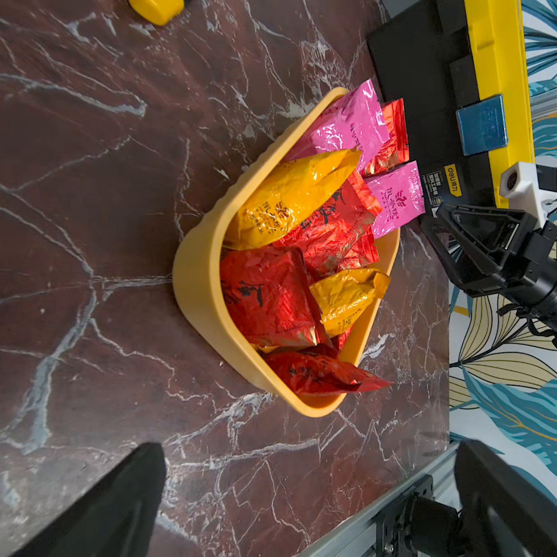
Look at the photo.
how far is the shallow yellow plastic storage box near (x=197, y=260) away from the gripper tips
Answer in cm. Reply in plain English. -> The shallow yellow plastic storage box is 11.3 centimetres away.
